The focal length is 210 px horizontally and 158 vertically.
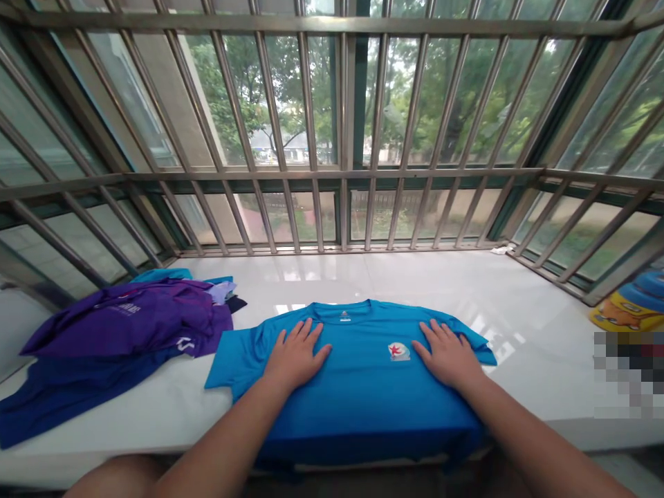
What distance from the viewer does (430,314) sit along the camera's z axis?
1.972 ft

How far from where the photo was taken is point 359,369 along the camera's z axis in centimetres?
47.1

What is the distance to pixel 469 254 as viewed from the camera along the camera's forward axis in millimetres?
944

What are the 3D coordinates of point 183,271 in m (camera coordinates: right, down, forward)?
(-0.512, 0.102, 0.775)

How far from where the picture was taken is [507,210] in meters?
0.88

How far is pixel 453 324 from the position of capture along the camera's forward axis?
0.56m

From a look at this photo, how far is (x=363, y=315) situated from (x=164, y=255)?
89.7 centimetres

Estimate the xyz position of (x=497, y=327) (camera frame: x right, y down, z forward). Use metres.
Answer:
(0.816, 0.512, 1.038)

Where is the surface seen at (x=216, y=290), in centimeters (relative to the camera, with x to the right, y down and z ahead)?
(-35.4, 16.7, 69.2)

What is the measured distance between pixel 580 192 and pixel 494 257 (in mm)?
405

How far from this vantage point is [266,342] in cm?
54.9

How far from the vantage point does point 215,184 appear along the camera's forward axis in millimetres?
787

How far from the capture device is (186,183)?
2.462 ft

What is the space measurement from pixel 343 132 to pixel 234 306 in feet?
2.46

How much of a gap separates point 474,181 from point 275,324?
0.92 meters

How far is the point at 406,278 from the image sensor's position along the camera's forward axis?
1.10 meters
